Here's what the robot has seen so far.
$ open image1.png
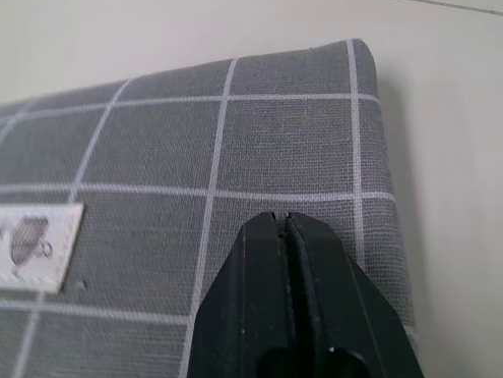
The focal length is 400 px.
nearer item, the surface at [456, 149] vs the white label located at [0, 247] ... the white label located at [0, 247]
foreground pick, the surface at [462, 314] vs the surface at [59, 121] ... the surface at [462, 314]
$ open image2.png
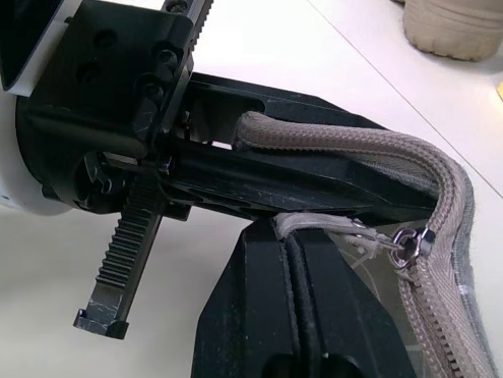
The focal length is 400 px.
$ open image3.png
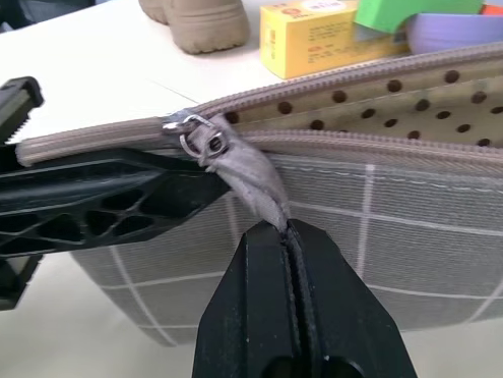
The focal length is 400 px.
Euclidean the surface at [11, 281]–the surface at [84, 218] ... 0.038 meters
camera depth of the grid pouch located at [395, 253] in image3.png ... 0.118 meters
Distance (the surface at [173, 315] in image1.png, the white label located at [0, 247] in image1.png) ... 0.055 meters
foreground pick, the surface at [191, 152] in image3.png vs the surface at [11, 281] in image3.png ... the surface at [191, 152] in image3.png
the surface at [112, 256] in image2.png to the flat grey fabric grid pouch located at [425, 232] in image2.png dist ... 0.076 meters
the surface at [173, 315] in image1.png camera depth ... 0.093 meters
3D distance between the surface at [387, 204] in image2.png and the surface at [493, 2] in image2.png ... 0.377 meters
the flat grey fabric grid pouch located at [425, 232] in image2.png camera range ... 0.080 meters
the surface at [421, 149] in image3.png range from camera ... 0.095 meters
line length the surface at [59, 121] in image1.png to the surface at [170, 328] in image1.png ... 0.086 meters
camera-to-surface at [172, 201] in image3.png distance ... 0.100 meters
